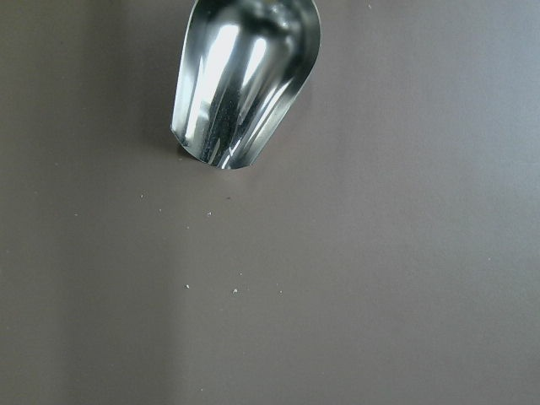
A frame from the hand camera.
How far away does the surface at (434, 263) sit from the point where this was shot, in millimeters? ~336 millimeters
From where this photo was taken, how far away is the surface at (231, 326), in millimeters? ~325 millimeters
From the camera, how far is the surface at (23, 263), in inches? ~12.3 inches
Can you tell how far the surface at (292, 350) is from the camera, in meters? ~0.329 meters
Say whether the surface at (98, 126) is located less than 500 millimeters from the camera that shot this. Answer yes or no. yes
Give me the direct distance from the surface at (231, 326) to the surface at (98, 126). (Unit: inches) ~7.7 inches
